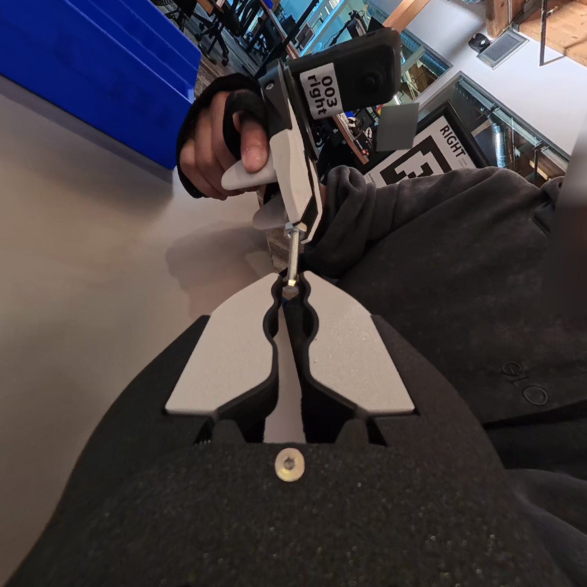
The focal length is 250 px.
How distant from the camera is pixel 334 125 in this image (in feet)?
6.813

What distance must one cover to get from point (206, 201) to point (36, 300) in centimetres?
26.7

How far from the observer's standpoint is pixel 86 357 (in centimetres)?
18.8

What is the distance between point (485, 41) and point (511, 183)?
506.0 centimetres

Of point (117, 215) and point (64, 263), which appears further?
point (117, 215)

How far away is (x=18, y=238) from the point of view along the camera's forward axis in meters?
0.193

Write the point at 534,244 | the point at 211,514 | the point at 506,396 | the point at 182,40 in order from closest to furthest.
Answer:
the point at 211,514 < the point at 506,396 < the point at 534,244 < the point at 182,40

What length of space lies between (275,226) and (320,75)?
131 millimetres

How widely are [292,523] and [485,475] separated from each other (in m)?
0.041

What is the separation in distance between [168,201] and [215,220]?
0.072 m

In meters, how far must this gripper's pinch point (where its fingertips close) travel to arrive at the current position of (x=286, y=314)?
0.314

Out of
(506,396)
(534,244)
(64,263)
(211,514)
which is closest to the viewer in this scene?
(211,514)

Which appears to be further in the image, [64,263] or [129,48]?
[129,48]

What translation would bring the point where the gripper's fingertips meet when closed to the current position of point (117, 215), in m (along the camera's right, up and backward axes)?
(-0.189, 0.075, -0.122)

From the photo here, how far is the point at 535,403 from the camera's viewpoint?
301 mm

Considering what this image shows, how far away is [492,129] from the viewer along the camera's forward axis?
3692 millimetres

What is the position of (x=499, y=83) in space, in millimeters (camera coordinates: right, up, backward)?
(2706, 2771, -3242)

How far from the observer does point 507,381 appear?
0.324 m

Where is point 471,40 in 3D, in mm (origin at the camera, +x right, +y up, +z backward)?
(2539, 3618, -3517)

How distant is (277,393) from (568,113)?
14.939ft

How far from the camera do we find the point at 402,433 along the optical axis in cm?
5.8

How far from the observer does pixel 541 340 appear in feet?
1.064

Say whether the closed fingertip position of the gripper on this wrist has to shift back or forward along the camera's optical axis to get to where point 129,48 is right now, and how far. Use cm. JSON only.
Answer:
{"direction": "forward", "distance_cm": 23.4}

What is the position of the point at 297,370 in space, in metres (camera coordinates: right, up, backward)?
(0.006, -0.119, -0.381)

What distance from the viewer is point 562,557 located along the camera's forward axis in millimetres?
195

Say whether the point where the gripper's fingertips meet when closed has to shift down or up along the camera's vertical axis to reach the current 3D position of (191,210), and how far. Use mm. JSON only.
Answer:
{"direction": "up", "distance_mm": 110}

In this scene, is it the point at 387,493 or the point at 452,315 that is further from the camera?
the point at 452,315
